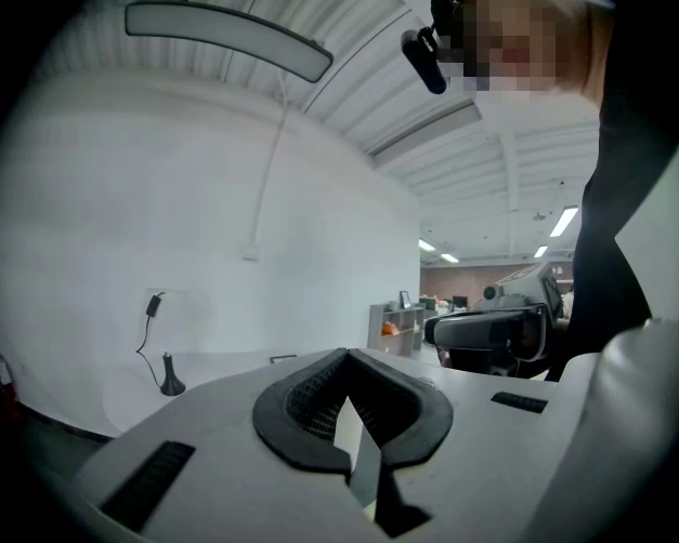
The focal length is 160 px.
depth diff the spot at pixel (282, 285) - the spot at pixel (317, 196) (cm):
-17
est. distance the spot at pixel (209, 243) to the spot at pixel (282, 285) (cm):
50
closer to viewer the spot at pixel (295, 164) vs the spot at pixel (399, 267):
spot at pixel (295, 164)
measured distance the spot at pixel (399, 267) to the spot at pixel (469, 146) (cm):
155
